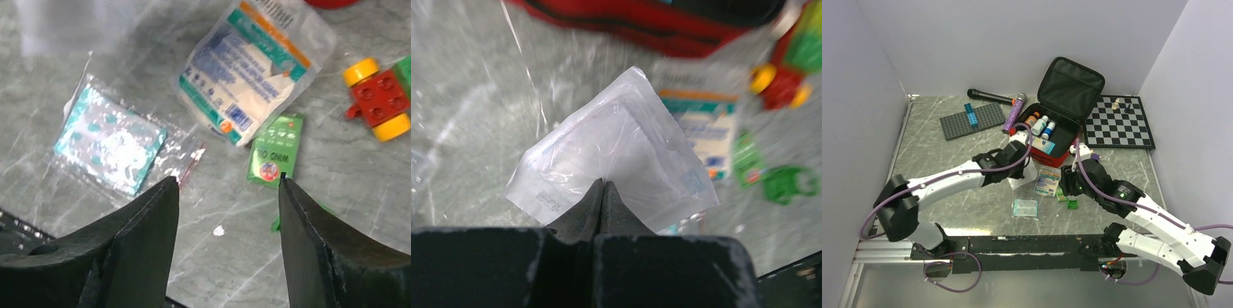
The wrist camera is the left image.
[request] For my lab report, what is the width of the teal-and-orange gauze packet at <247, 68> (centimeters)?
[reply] I'd estimate 12.3 cm.
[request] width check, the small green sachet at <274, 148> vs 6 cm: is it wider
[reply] Nope.
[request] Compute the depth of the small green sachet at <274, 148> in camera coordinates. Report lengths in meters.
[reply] It's 0.283 m away.
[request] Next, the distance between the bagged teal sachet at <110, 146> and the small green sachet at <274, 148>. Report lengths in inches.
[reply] Looks like 5.8 in.
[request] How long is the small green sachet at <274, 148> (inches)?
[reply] Probably 2.2 in.
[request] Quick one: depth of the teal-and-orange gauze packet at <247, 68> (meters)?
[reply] It's about 0.289 m away.
